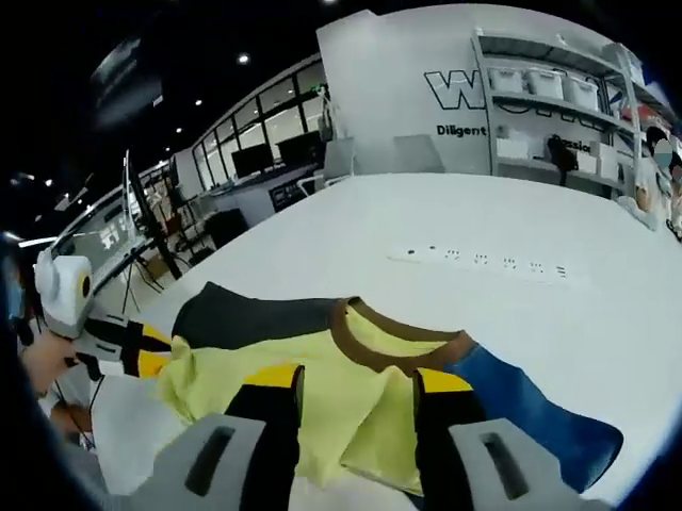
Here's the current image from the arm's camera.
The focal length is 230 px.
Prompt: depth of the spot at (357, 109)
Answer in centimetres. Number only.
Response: 206

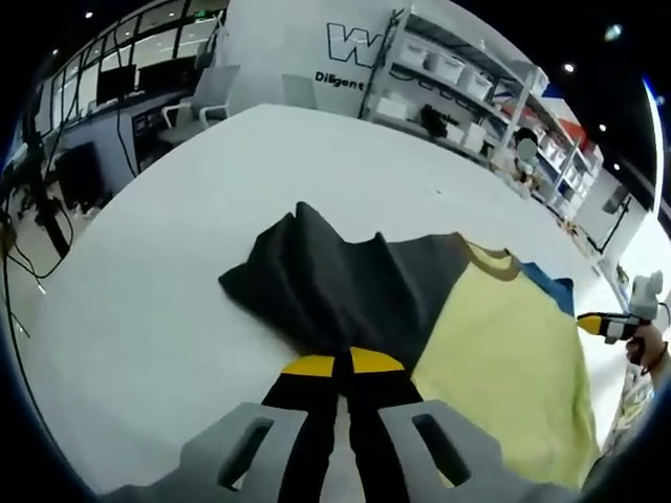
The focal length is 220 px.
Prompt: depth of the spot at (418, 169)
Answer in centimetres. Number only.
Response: 45

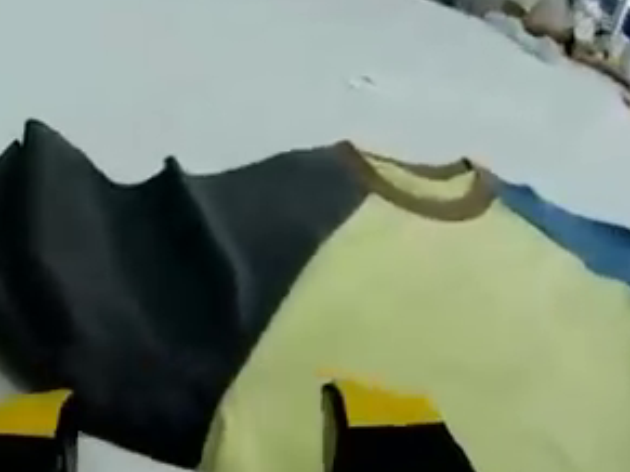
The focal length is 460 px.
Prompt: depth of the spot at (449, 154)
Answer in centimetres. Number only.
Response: 37

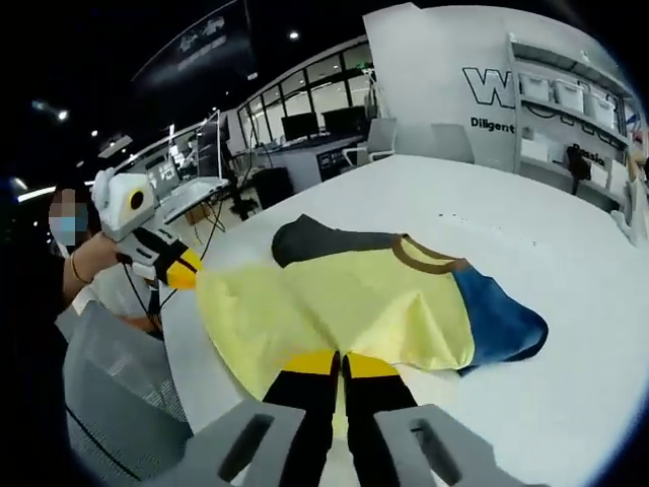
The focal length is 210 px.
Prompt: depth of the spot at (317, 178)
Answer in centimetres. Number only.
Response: 216

